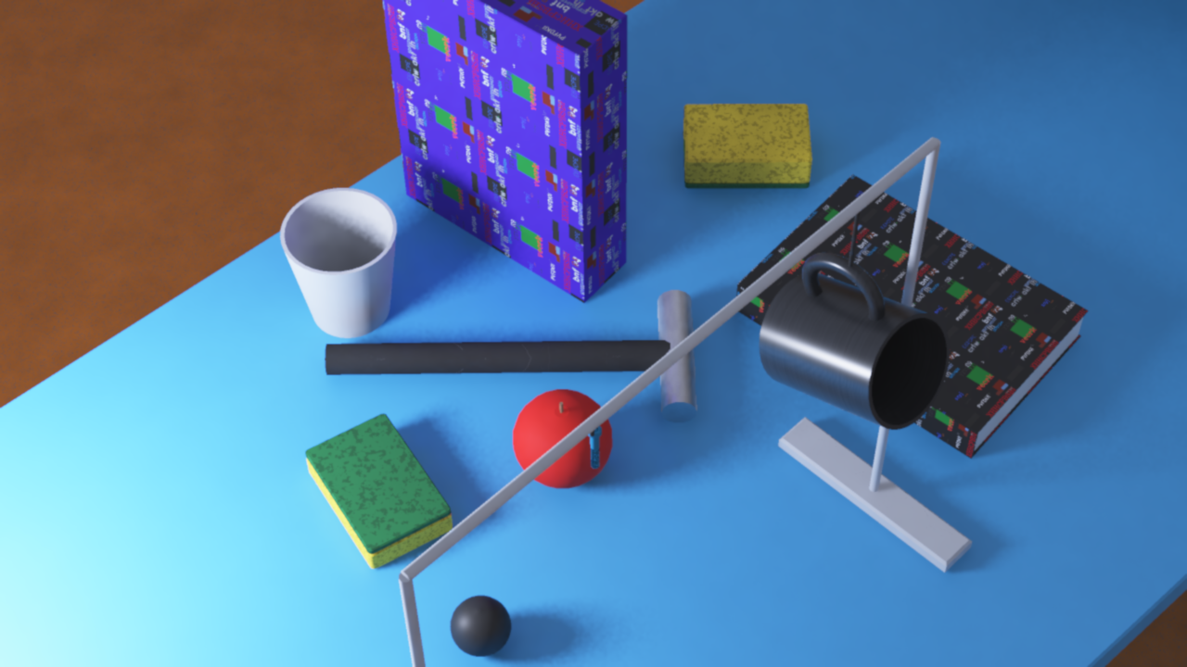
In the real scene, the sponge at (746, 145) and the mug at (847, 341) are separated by 0.48 metres, point to point.
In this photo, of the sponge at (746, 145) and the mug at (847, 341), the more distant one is the sponge.
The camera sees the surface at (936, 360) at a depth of 1.26 metres.
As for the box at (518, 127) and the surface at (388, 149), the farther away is the surface at (388, 149).
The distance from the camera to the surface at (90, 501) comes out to 1.50 metres.
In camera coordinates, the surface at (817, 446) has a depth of 1.51 metres.
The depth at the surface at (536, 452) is 1.46 metres.
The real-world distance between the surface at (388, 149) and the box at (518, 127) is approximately 1.09 metres.
